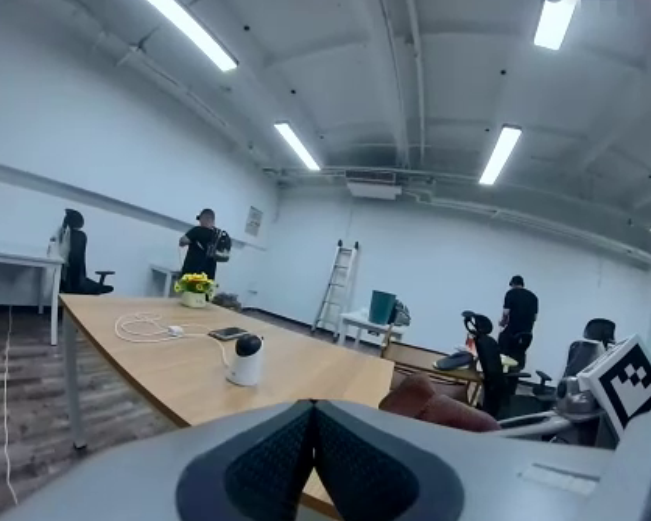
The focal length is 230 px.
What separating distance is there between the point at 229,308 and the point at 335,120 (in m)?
3.616

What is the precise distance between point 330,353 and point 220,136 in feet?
13.156

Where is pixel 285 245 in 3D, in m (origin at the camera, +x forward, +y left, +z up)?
(5.072, 0.859, 0.330)

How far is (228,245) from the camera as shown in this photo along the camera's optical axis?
2959 mm

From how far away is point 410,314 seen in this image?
13.001ft

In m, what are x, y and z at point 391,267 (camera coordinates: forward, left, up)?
(4.255, -1.213, -0.117)

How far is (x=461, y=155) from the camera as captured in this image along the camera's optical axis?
3.576 m

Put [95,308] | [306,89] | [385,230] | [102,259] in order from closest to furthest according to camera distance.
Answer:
1. [95,308]
2. [102,259]
3. [306,89]
4. [385,230]

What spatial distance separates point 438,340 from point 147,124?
212.42 inches

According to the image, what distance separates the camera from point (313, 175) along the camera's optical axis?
4599 mm

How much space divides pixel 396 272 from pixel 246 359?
4.015 m

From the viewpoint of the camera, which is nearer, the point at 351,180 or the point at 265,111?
the point at 265,111

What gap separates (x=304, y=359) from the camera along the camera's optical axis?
72.4 cm

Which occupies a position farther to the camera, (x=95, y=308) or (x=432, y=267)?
(x=432, y=267)

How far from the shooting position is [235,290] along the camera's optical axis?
444.7 centimetres

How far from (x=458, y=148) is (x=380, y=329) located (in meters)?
3.352

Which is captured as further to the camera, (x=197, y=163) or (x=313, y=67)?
(x=197, y=163)

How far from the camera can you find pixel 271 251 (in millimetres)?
5162

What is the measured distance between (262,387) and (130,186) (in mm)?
3161

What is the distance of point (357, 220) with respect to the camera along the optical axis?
4.674 m

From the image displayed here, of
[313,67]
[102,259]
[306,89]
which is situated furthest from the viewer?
[306,89]

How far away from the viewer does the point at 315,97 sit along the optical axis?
2992mm

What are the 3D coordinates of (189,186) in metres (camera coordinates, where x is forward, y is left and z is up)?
(3.161, 2.003, 1.144)
